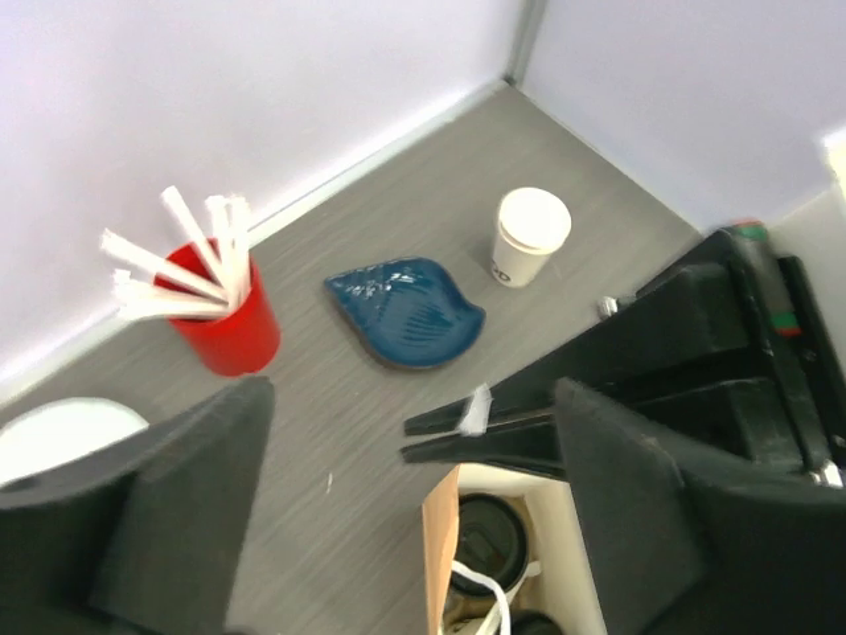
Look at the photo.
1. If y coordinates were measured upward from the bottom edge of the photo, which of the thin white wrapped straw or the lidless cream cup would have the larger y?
The lidless cream cup.
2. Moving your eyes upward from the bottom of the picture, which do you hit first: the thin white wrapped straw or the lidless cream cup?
The thin white wrapped straw.
